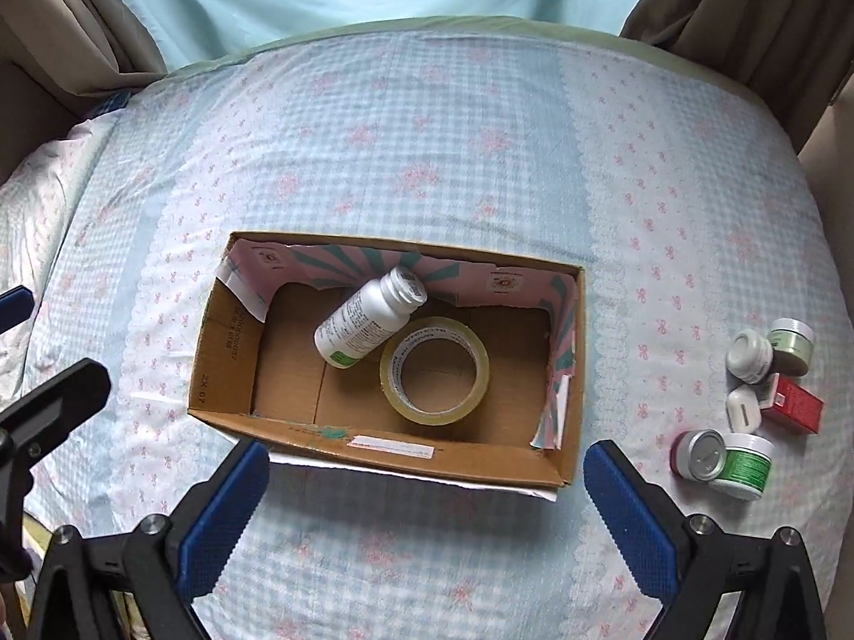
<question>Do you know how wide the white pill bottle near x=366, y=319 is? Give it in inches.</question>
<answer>1.9</answer>
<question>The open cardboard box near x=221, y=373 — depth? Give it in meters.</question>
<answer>0.313</answer>
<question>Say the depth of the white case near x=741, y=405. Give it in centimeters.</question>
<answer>29.4</answer>
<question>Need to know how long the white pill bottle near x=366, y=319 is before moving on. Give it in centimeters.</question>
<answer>11.1</answer>
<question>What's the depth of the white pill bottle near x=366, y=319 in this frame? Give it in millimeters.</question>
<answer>306</answer>
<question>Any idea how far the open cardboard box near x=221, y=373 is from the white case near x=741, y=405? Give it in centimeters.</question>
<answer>54.0</answer>
